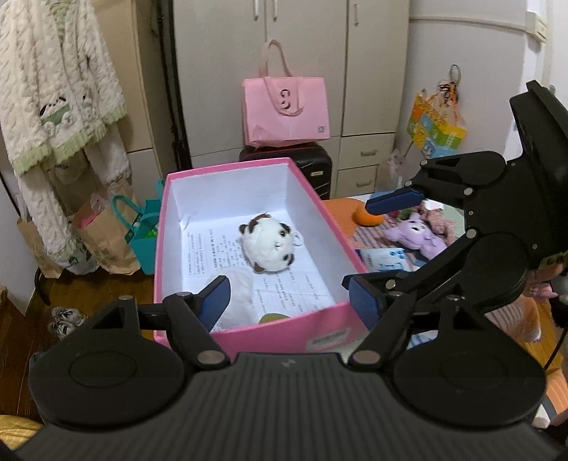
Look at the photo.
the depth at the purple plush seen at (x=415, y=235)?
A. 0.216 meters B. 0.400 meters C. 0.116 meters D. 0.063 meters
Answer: B
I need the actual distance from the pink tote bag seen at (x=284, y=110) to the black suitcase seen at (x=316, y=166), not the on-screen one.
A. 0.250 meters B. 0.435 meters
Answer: A
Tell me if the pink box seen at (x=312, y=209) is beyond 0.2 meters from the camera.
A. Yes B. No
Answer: A
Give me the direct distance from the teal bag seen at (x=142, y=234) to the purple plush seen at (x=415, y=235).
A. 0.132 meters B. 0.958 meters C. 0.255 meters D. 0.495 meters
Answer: B
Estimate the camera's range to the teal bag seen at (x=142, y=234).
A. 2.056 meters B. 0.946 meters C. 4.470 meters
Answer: B
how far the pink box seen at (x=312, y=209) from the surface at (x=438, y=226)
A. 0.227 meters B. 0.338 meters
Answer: A
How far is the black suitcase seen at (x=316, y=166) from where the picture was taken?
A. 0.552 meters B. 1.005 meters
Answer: B
